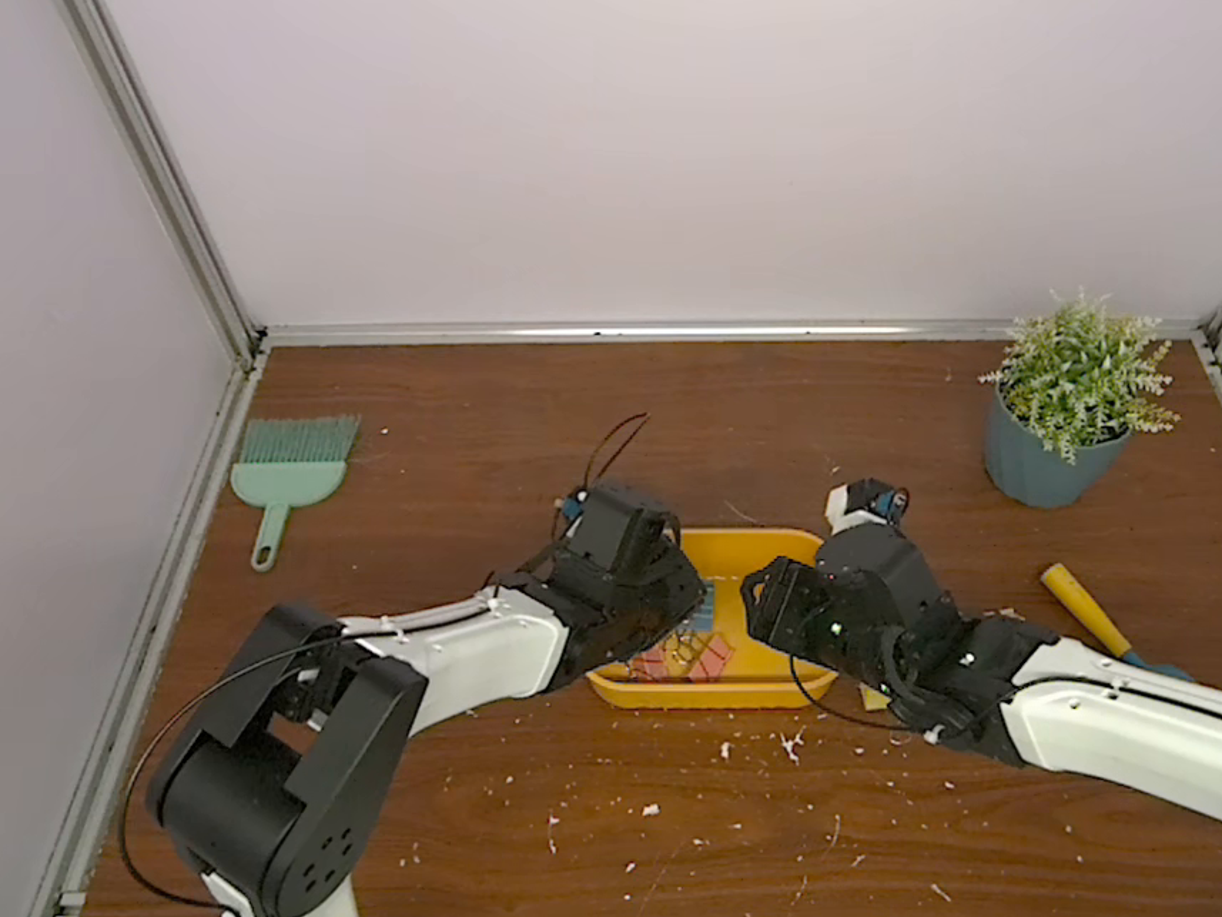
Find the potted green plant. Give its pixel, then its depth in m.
(1074, 382), 0.957 m
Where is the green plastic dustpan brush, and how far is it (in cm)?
(285, 462), 112.2 cm
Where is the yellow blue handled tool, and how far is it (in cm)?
(1058, 579), 99.9 cm
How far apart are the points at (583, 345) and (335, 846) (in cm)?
76.7
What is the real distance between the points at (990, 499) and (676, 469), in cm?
33.2
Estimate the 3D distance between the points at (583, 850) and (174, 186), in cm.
79.0
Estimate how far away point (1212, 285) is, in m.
1.22
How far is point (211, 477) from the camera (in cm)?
116.8
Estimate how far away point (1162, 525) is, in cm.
107.1
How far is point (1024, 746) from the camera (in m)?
0.60
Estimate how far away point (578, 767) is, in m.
0.90
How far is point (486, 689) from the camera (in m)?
0.62
